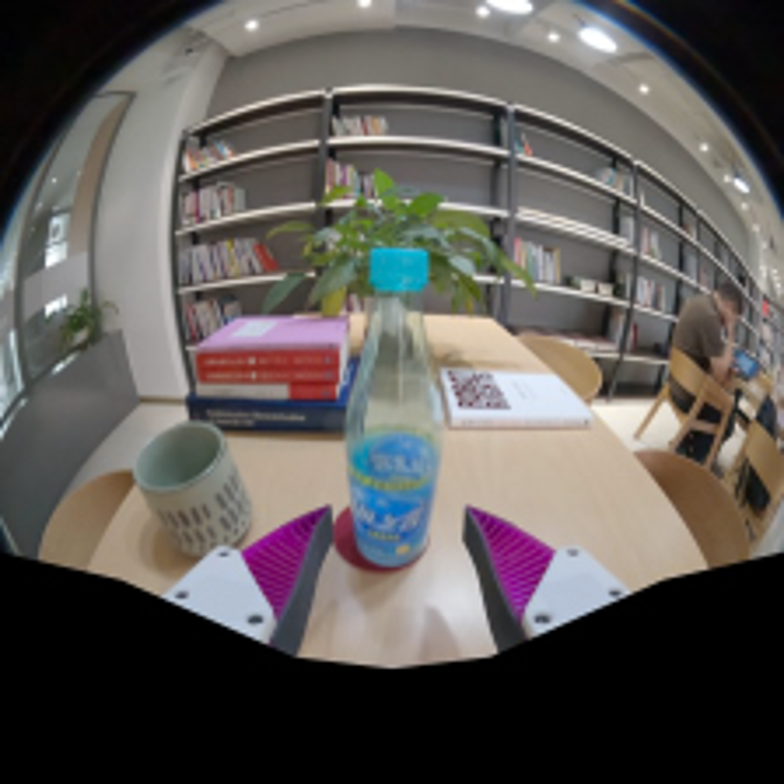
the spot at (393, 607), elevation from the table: 0 cm.
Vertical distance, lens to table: 23 cm.
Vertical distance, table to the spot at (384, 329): 19 cm.
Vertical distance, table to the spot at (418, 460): 12 cm.
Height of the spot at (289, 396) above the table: 5 cm.
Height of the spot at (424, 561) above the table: 0 cm.
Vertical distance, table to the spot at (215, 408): 4 cm.
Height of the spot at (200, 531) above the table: 5 cm.
